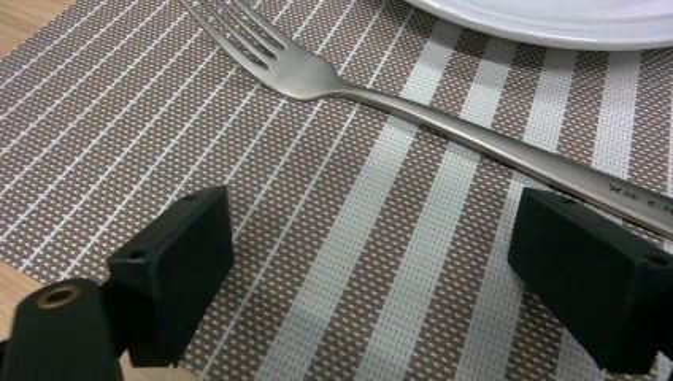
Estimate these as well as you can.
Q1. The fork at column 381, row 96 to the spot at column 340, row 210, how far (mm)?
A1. around 45 mm

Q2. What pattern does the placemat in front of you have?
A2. Light stripes on a brown-and-white weave

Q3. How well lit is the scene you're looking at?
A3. It is fairly evenly lit, and the main objects are easy to see.

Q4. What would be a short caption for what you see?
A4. Gripper above a table setting

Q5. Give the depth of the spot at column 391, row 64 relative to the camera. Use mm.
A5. around 135 mm

